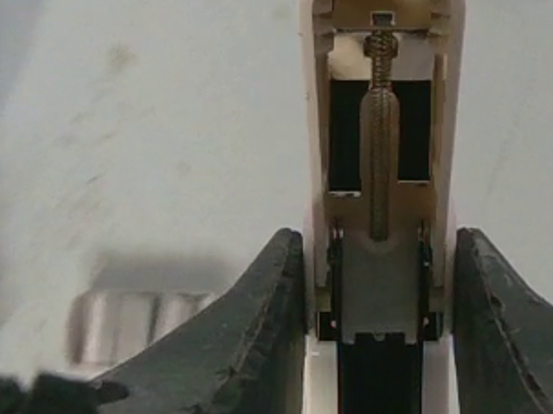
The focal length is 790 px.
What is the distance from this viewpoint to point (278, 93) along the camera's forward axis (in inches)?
13.03

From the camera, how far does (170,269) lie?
1.082 feet

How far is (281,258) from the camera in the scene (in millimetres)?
128

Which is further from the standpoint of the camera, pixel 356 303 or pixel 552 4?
pixel 552 4

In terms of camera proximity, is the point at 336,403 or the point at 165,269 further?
the point at 165,269

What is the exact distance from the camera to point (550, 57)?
0.32 meters

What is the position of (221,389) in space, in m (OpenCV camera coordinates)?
(-0.005, 0.018, 0.081)

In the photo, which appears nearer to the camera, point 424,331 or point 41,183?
point 424,331

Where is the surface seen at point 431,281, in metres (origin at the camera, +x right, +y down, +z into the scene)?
(0.025, 0.012, 0.125)

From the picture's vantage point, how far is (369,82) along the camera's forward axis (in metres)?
0.11

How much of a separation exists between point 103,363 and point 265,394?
247 mm

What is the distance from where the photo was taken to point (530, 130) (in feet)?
1.03

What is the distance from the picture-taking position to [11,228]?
342mm

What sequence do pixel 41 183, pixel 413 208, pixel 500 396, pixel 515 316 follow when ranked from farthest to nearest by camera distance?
pixel 41 183
pixel 413 208
pixel 515 316
pixel 500 396

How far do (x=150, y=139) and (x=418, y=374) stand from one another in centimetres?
22.7

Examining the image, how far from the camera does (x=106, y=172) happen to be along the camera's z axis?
0.34 meters

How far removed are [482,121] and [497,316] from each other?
231 millimetres

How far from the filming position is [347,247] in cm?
12.3

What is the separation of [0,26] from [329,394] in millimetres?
276

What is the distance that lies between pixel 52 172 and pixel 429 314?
0.808 feet

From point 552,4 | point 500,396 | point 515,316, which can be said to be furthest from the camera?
point 552,4

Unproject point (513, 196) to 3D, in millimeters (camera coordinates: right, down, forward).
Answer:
(97, -4, 312)

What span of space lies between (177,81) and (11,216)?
8.8 centimetres
